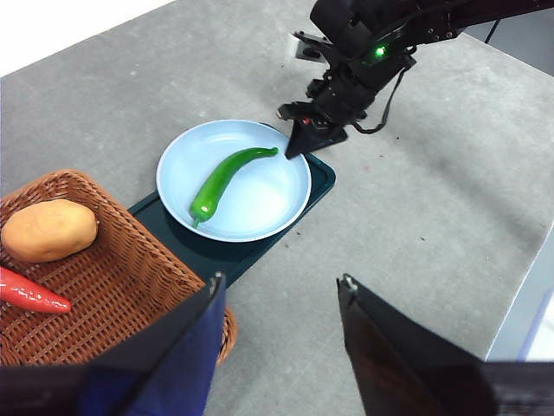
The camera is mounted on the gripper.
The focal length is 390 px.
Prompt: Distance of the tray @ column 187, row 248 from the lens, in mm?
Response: Roughly 478 mm.

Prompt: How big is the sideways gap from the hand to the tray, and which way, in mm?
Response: For the tray: 117 mm to the left.

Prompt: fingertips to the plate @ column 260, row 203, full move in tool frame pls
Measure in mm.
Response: Move 32 mm to the left, 106 mm down and 381 mm forward.

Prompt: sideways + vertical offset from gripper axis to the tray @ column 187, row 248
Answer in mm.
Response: The alignment correction needed for the tray @ column 187, row 248 in the gripper's frame is 117 mm to the left and 141 mm down.

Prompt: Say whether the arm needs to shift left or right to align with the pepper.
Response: Left, as far as I can tell.

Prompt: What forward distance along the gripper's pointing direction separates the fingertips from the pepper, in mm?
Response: 390 mm forward.

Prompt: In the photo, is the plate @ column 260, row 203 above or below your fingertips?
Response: In the photo, the plate @ column 260, row 203 is above the fingertips.

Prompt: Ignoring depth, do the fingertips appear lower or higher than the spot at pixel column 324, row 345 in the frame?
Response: The fingertips are higher in the frame.

